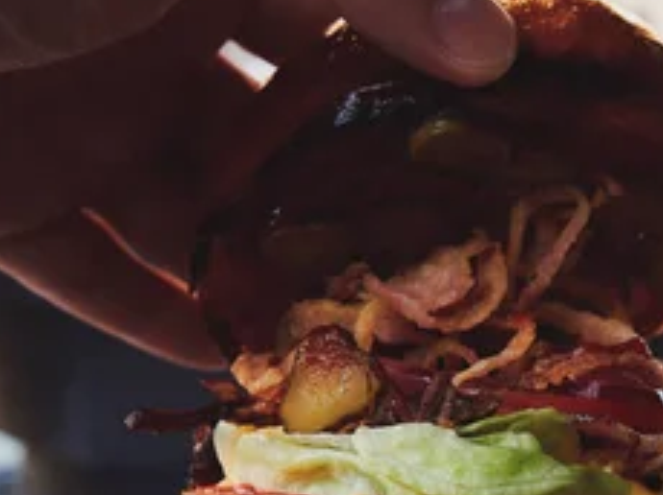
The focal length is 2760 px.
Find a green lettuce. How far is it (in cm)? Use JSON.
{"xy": [430, 467], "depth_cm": 53.1}
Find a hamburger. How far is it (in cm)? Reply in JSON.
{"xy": [474, 372], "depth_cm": 54.8}
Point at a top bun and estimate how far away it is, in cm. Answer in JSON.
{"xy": [482, 165], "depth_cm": 55.7}
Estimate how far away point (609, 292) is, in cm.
58.1
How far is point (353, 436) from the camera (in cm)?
54.3
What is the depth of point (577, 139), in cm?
56.6
